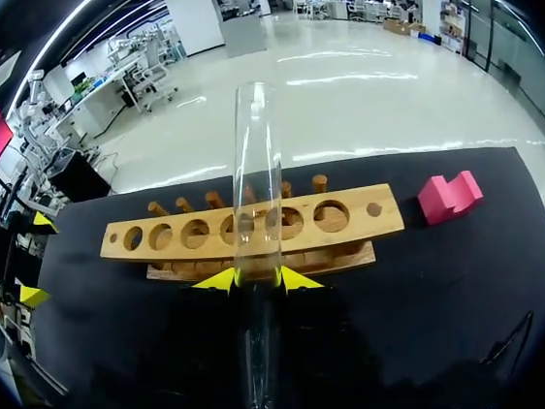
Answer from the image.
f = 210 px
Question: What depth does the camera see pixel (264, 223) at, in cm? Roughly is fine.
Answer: About 11 cm.

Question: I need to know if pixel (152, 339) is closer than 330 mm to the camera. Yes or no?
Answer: Yes.

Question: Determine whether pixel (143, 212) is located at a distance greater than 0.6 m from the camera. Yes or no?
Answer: No.

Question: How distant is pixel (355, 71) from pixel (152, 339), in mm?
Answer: About 2818 mm.

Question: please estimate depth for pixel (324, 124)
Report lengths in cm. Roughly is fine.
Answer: About 151 cm.

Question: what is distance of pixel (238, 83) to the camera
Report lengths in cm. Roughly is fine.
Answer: About 216 cm.

